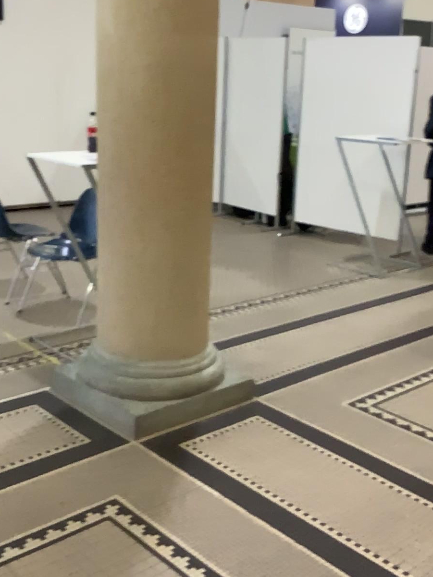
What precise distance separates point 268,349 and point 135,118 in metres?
1.73

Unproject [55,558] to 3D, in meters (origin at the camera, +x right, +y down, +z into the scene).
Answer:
(-0.52, 0.88, 2.58)

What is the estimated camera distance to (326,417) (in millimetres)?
3672

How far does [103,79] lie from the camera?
128 inches

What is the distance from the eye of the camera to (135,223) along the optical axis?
3.38 meters

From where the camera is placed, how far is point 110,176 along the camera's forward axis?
336 centimetres

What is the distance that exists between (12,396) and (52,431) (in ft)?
1.44

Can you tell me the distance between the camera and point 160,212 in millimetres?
3384

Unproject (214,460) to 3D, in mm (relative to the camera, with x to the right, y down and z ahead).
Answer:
(-7, 715, 3241)

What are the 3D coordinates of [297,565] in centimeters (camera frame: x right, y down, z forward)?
(27, 91, 257)

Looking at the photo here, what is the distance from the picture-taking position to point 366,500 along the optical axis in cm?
298

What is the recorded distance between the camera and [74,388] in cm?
364

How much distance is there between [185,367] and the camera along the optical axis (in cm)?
364

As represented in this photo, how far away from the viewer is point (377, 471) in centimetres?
319
